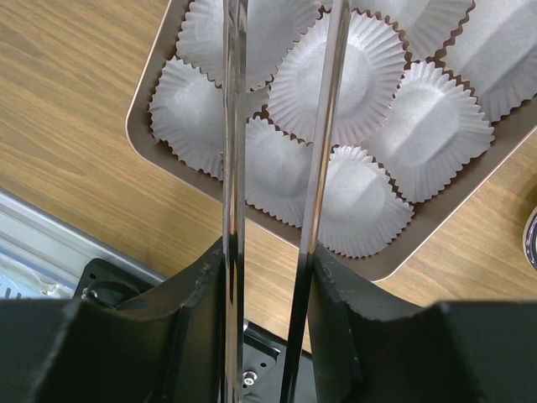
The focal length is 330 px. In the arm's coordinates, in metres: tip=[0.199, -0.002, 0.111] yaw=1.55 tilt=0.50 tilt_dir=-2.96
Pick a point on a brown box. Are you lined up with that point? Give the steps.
Brown box: pixel (515, 128)
Where the gripper would land: (280, 188)
Offset right in the picture ≈ 0.125 m
Offset up in the picture ≈ 0.044 m
Picture right, in the arm's axes = (cos(yaw), sin(yaw)) = (cos(1.55), sin(1.55)) = (0.021, 1.000)
Picture up, in the arm's axes = (-sin(yaw), cos(yaw)) = (-1.000, 0.021)
Move = offset right × picture right + offset up × picture up = 0.125 × (0.021, 1.000) + 0.044 × (-1.000, 0.021) = (-0.041, 0.126) m
Target = tip + move = (0.199, -0.002) + (-0.041, 0.126) = (0.158, 0.124) m
Length of the move = √((-0.041)² + 0.126²) = 0.133 m
Lined up (within 0.02 m)? 0.133 ≥ 0.02, so no
